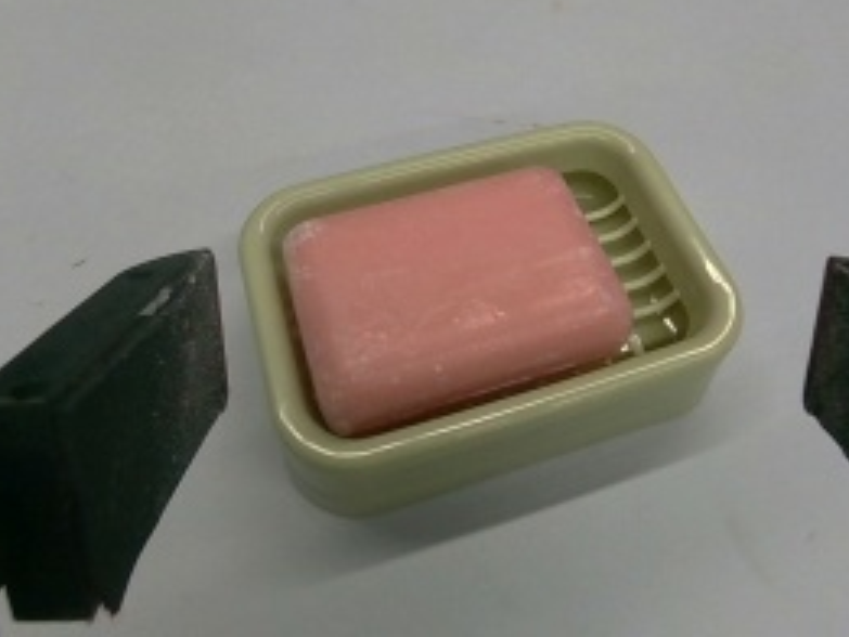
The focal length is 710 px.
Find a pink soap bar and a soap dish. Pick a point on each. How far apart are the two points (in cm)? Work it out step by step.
Pink soap bar: pixel (463, 300), depth ≈ 16.5 cm
Soap dish: pixel (375, 472), depth ≈ 16.1 cm
Difference across the image ≈ 4.4 cm
Depth difference = 16.5 - 16.1 = 0.4 cm
Distance = √(difference across the image² + depth difference²) = √(4.4² + 0.4²) = 4.4 cm
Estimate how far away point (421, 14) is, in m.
0.291
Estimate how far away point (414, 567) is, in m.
0.174
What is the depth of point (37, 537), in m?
0.064
